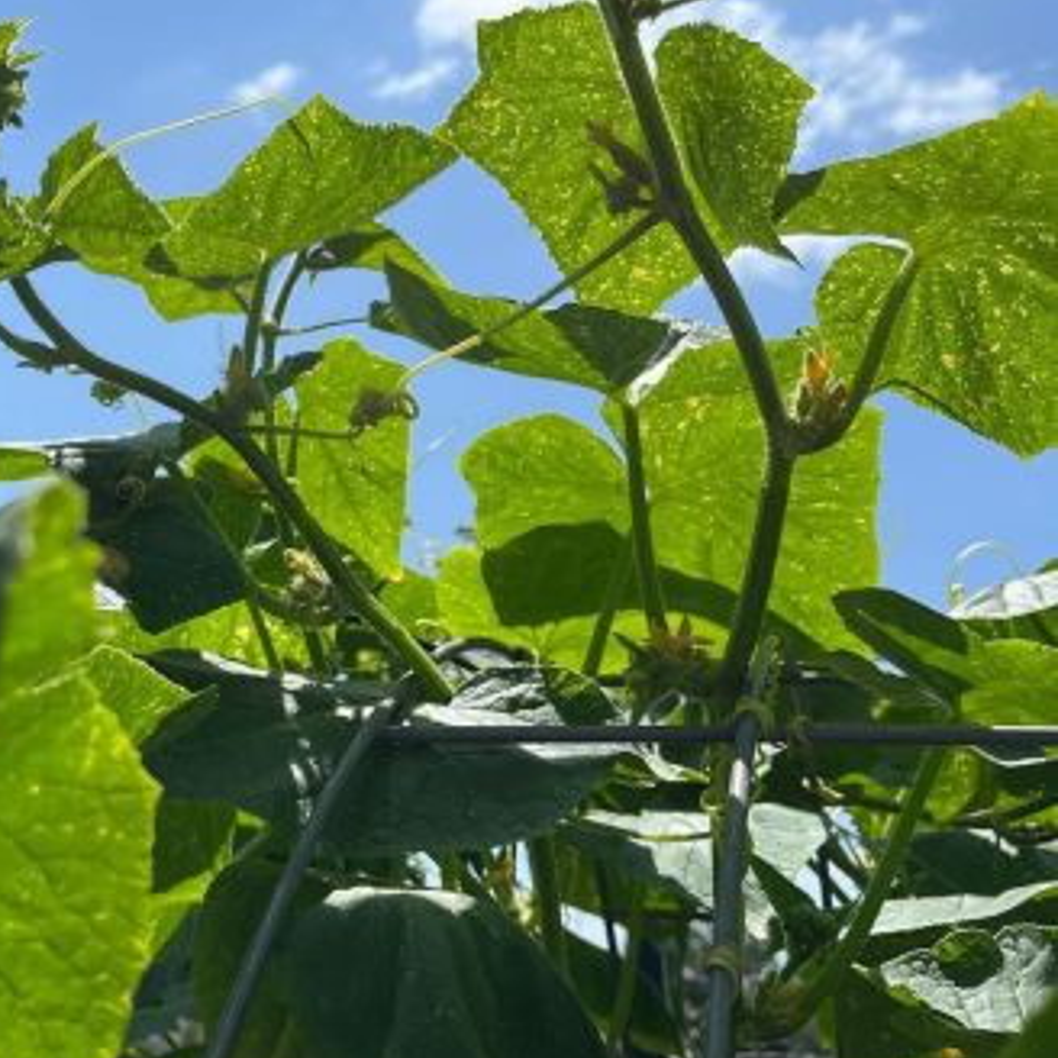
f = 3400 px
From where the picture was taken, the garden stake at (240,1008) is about 103.2 centimetres away.
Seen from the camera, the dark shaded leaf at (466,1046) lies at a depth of 110.5 centimetres.
